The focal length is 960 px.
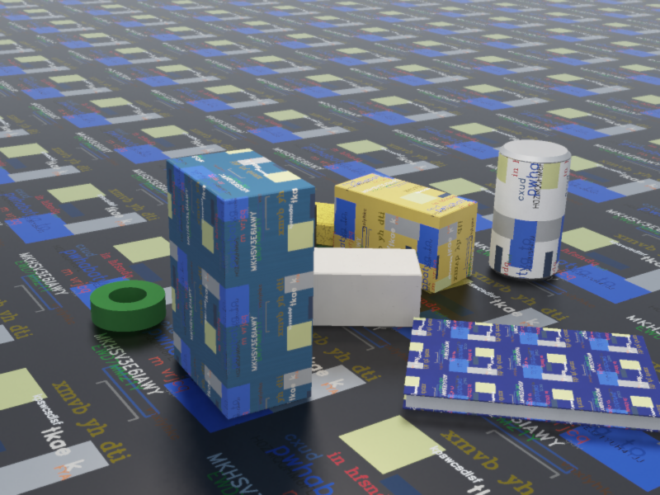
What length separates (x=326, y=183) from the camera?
1175 mm

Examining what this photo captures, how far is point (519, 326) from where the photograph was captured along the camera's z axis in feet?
2.601

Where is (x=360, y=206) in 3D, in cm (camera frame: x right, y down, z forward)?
(2.9, -3.9, 91.3)

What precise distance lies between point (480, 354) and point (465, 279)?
0.575ft

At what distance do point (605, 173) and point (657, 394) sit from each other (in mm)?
594

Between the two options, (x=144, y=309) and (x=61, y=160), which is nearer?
(x=144, y=309)

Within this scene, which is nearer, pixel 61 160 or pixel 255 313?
pixel 255 313

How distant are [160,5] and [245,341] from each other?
6.817 feet

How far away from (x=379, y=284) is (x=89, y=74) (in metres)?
1.100

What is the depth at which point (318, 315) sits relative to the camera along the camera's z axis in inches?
31.81

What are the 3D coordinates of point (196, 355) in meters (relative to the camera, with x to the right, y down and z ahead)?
(-0.098, 0.079, 0.707)

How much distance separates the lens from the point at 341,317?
809 millimetres

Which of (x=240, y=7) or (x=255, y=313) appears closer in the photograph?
(x=255, y=313)

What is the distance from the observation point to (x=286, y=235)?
646mm

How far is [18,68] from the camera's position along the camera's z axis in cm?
177.1

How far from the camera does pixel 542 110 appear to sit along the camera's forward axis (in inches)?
61.12

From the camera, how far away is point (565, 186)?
887 mm
